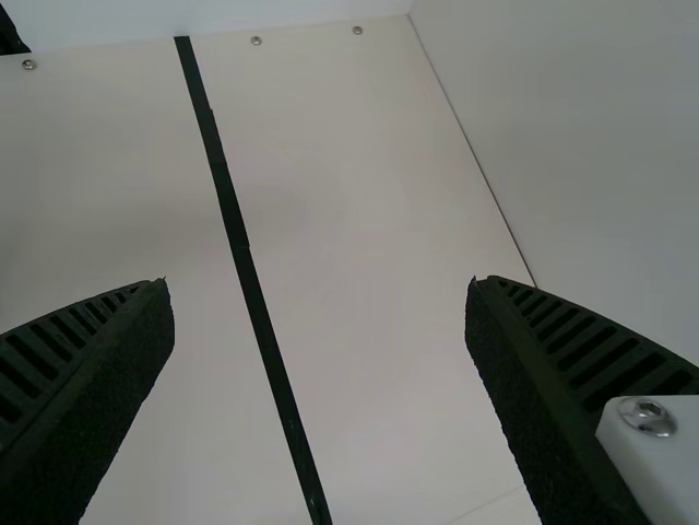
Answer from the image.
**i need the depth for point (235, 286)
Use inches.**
17.0 inches or so.

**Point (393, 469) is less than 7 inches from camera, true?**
no

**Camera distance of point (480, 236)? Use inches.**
The camera is 20.0 inches from point (480, 236).

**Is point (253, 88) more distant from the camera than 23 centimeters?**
yes

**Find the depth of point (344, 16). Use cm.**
It's 58.2 centimeters away.

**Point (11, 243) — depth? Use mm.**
Depth: 407 millimeters.

